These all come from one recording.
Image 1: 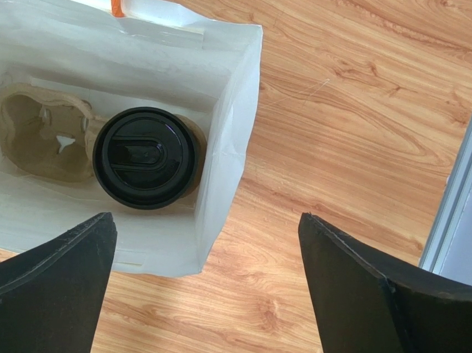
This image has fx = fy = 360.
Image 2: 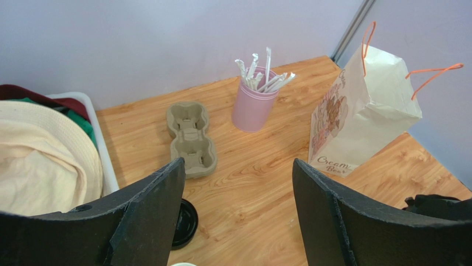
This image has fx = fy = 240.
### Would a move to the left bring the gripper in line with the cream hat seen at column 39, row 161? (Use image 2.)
yes

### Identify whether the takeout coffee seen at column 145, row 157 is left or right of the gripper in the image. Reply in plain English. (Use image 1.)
Horizontally, the takeout coffee seen at column 145, row 157 is offset from the gripper to the left.

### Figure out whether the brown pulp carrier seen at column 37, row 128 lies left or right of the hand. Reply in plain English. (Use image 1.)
Relative to my fingers, the brown pulp carrier seen at column 37, row 128 is on my left.

